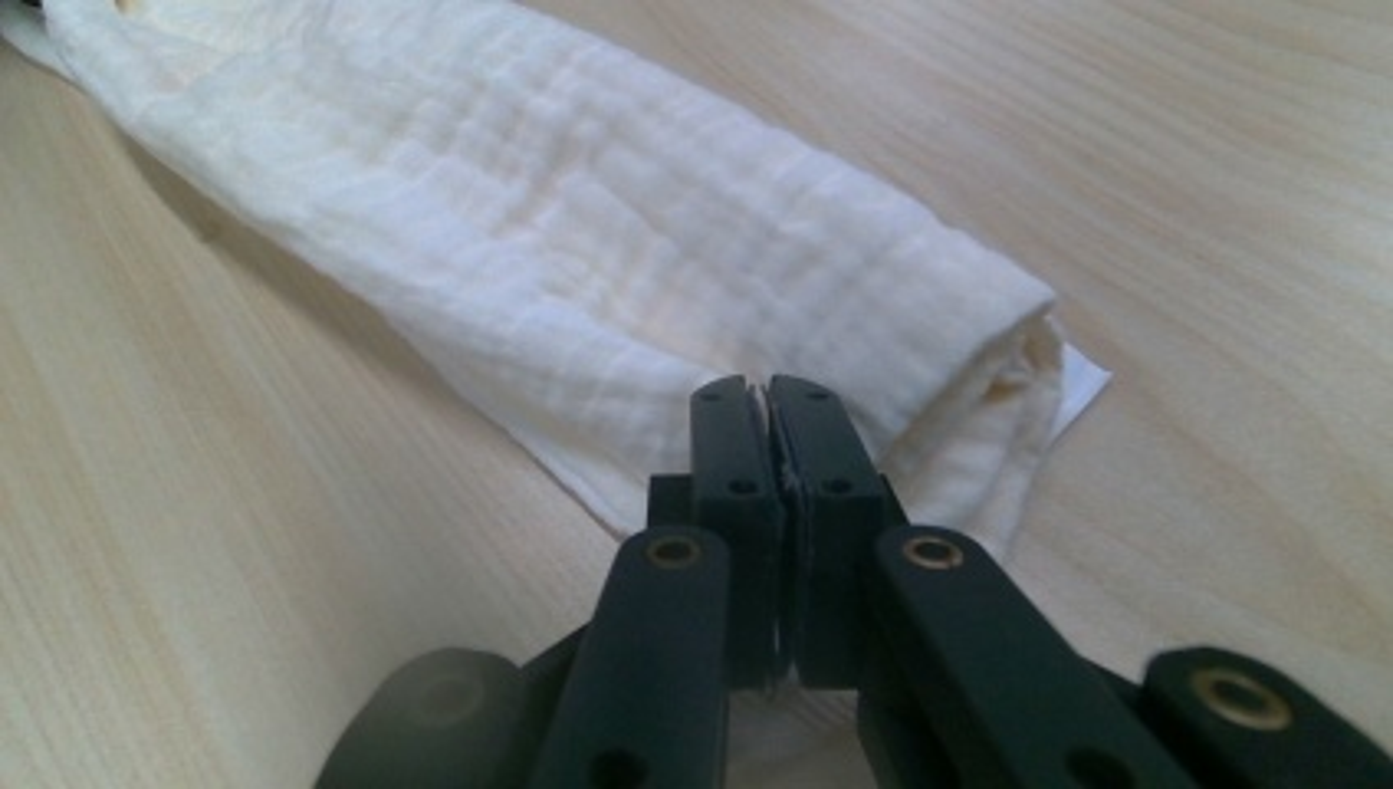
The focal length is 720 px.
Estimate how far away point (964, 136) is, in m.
0.147
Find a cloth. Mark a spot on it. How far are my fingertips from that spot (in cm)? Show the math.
Where the fingertips would meet: pixel (751, 435), depth ≈ 11.2 cm
Cloth: pixel (543, 212), depth ≈ 13.8 cm
Forward = object depth − fingertip depth = 13.8 − 11.2 = 2.6 cm
Right of the fingertips ≈ -3.8 cm
Down from the fingertips ≈ -4.2 cm
Distance = √(forward² + right² + down²) = √(2.6² + (-3.8)² + (-4.2)²) = 6.2 cm
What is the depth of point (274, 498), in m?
0.125
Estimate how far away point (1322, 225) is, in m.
0.129
